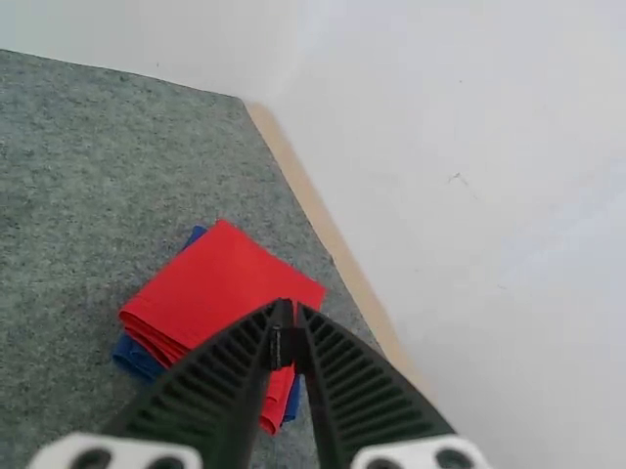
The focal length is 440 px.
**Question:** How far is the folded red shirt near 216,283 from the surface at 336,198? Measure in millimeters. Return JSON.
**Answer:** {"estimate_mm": 300}

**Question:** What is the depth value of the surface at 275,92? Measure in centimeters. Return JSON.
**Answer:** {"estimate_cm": 71.6}

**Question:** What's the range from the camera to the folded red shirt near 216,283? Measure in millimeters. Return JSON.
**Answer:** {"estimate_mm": 396}

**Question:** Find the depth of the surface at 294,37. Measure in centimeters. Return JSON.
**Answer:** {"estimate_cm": 65.7}

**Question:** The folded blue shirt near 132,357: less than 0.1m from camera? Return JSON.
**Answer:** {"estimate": false}

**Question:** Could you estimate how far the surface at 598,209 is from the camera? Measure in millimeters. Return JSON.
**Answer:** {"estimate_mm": 431}

